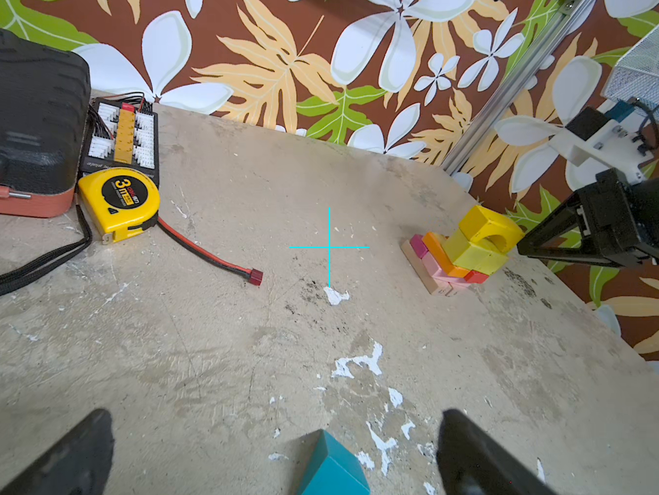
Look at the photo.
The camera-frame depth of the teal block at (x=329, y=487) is 19.0 cm.
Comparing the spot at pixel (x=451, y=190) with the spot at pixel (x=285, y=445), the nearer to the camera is the spot at pixel (x=285, y=445).
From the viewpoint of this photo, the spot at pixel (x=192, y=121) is 43.8 cm away.
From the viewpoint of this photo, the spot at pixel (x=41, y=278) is 19.4 cm away.
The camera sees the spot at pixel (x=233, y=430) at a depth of 20.1 cm.
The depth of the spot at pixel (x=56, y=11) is 33.8 cm.
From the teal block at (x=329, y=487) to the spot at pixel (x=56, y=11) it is 52.6 cm.
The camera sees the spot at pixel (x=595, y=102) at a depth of 72.3 cm.
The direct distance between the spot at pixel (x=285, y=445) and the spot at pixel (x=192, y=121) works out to 40.0 cm.
